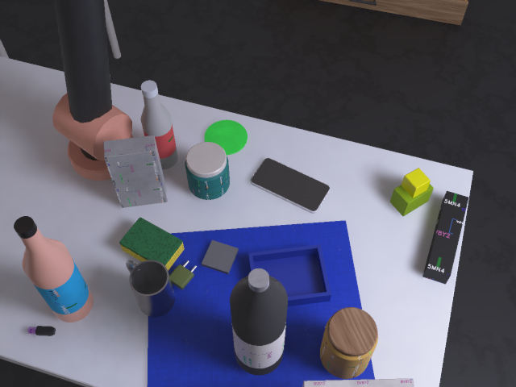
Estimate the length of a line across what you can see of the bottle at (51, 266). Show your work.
Actual span ≈ 7.4 cm
Opposite edges: (31, 281), (69, 254)
Apparent span = √((69 - 31)² + (281 - 254)²) = 47 px
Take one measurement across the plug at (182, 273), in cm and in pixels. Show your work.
Actual span ≈ 3.9 cm
Opposite edges: (176, 267), (190, 280)
Apparent span = √((190 - 176)² + (280 - 267)²) = 19 px
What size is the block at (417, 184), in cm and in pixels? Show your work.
Actual span ≈ 4.7 cm
Opposite edges: (407, 173), (423, 191)
Apparent span = √((423 - 407)² + (191 - 173)²) = 24 px
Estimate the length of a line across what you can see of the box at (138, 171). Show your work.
Actual span ≈ 9.9 cm
Opposite edges: (110, 175), (161, 168)
Apparent span = √((161 - 110)² + (175 - 168)²) = 51 px
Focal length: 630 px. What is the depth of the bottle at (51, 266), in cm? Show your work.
Distance = focal length · actual span / apparent span = 630 · 7.4 / 47 = 99.2 cm
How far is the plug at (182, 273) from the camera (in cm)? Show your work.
Distance = focal length · actual span / apparent span = 630 · 3.9 / 19 = 129.3 cm
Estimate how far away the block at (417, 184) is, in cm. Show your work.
Distance = focal length · actual span / apparent span = 630 · 4.7 / 24 = 123.4 cm
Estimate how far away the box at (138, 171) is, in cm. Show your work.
Distance = focal length · actual span / apparent span = 630 · 9.9 / 51 = 122.3 cm
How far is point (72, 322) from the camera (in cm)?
118.6
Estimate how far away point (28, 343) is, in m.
1.165
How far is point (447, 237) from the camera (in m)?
1.238
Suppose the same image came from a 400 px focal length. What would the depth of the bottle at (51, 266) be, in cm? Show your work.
Distance = focal length · actual span / apparent span = 400 · 7.4 / 47 = 63.0 cm
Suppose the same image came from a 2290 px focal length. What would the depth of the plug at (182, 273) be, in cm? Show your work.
Distance = focal length · actual span / apparent span = 2290 · 3.9 / 19 = 470.1 cm
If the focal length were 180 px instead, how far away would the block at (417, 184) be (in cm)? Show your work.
Distance = focal length · actual span / apparent span = 180 · 4.7 / 24 = 35.2 cm
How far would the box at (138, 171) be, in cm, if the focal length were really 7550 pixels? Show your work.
Distance = focal length · actual span / apparent span = 7550 · 9.9 / 51 = 1465.6 cm
